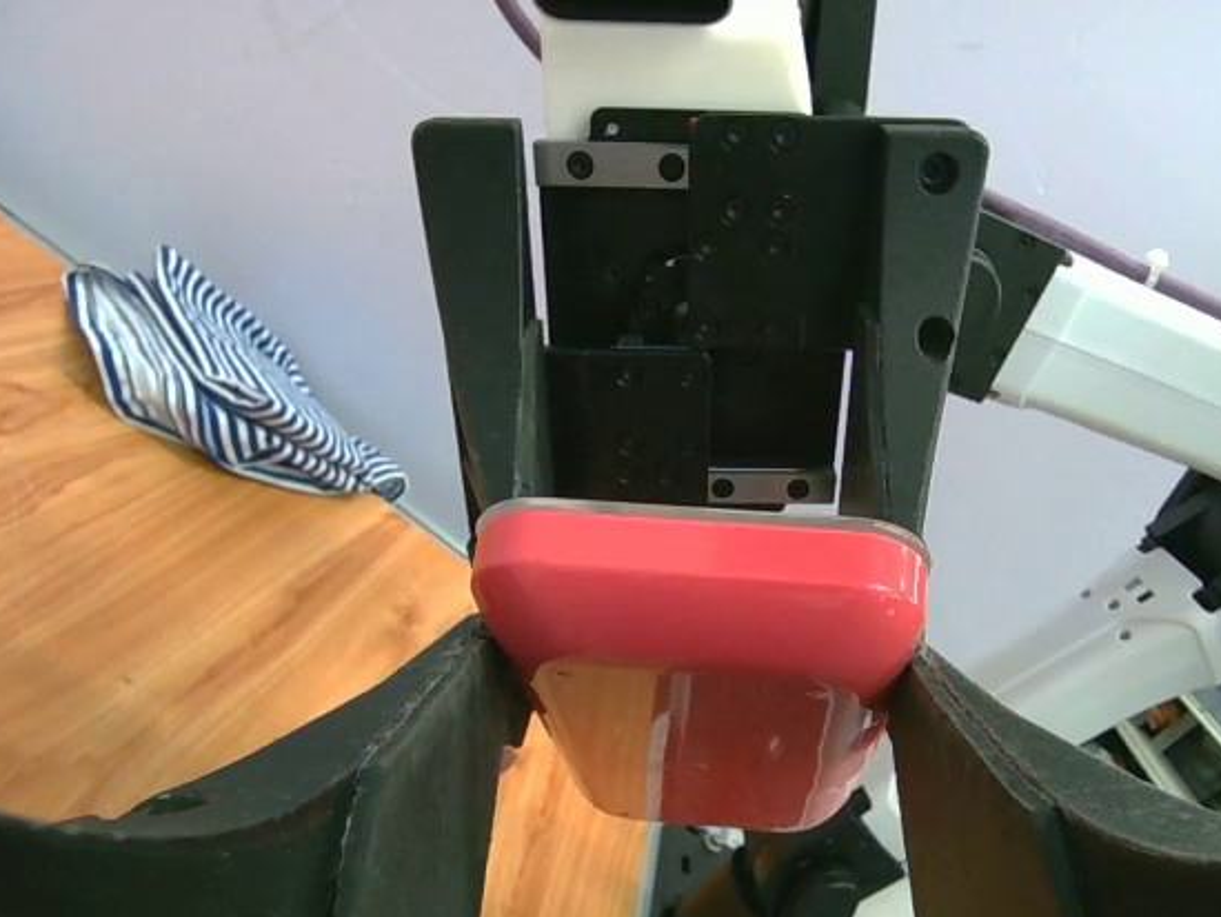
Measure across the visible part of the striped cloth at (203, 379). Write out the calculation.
Physical size ≈ 23.1 cm
Edges: (69, 269), (344, 494)
Size in the image = √((344 - 69)² + (494 - 269)²) = 355 px
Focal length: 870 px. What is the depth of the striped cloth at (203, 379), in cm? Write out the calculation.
Distance from the camera = focal length × physical size / size in the image = 870 × 23.1 / 355 = 56.6 cm
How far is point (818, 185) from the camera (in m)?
0.18
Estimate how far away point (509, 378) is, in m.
0.17
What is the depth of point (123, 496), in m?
0.46
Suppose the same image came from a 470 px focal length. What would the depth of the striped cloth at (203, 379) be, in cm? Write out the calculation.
Distance from the camera = focal length × physical size / size in the image = 470 × 23.1 / 355 = 30.6 cm
